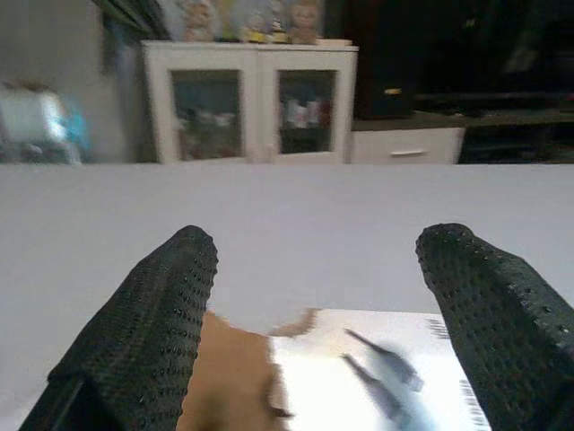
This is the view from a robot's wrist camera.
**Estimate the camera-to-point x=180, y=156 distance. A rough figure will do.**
116 cm

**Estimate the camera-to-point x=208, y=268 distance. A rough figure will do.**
10 cm

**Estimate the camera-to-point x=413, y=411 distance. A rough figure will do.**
14 cm

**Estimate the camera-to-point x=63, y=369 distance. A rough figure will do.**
6 cm

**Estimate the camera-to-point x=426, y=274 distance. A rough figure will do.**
10 cm

